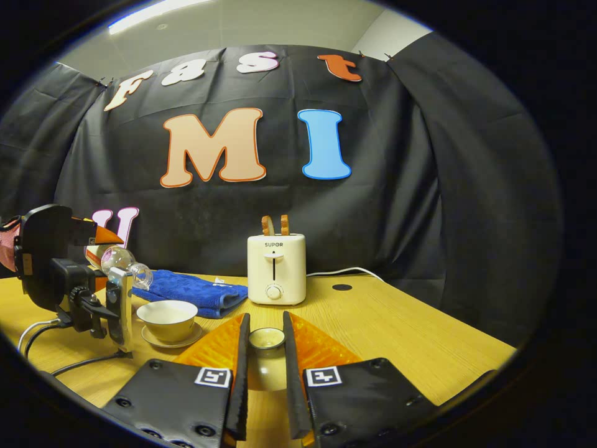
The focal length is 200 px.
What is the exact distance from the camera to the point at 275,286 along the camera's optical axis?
401 millimetres

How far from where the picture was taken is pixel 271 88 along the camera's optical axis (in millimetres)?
657

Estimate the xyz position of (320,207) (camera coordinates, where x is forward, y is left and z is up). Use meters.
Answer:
(0.672, -0.076, 0.063)

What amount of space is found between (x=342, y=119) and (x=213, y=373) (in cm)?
84.6

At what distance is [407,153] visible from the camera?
637mm

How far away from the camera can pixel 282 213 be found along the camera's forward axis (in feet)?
2.235

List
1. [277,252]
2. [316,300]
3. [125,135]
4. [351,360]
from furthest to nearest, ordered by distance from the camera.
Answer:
[125,135] → [316,300] → [277,252] → [351,360]

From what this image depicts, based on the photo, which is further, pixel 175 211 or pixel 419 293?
pixel 175 211

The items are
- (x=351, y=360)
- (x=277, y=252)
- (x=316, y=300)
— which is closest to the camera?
(x=351, y=360)

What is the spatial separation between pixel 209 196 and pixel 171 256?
0.326 m

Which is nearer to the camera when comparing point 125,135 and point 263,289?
point 263,289

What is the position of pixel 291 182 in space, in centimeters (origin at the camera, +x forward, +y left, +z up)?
(66.6, 2.0, 16.2)

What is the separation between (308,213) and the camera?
67.5 centimetres

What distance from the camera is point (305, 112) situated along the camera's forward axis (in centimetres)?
66.4

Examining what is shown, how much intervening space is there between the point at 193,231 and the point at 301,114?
65.4 cm

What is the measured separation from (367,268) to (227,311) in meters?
0.506

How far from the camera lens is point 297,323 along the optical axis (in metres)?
0.121

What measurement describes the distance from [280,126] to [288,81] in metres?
0.299

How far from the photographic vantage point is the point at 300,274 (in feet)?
1.363

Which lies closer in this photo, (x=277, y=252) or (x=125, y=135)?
(x=277, y=252)

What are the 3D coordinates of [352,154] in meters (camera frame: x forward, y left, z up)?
(0.670, -0.205, 0.284)

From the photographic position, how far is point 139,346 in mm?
168

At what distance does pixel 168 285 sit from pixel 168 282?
2.7 cm
